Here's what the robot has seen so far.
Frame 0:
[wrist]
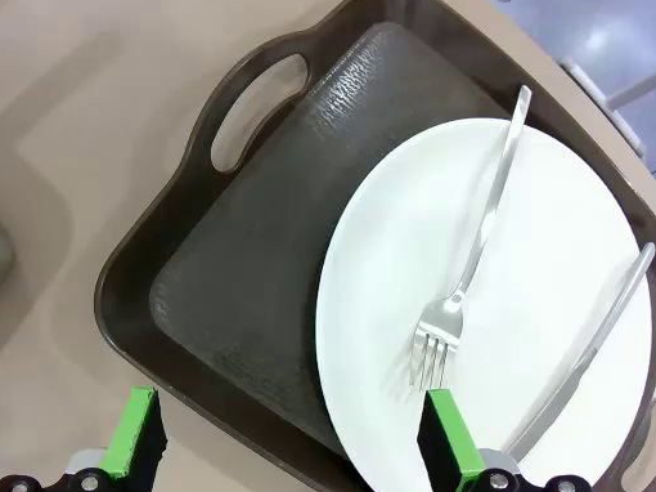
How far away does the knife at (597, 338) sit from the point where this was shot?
About 10.8 in
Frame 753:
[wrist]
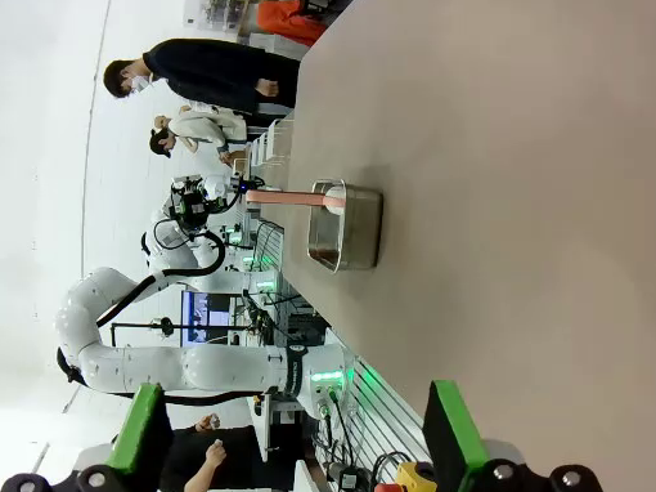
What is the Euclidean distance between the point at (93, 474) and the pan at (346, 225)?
About 20.7 in
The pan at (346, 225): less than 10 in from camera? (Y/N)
N
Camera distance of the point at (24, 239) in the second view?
About 162.5 in
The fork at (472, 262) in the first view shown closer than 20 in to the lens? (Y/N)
Y
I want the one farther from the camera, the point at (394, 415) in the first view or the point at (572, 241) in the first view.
The point at (572, 241) in the first view
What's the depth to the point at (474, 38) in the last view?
About 16.5 in
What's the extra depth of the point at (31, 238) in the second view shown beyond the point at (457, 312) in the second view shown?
About 146.5 in
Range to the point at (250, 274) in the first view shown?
About 9.5 in
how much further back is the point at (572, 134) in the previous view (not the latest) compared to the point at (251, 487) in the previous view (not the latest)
About 2.6 in
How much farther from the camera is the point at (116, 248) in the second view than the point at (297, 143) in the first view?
166.2 in
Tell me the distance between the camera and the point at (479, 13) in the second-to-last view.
About 12.6 in
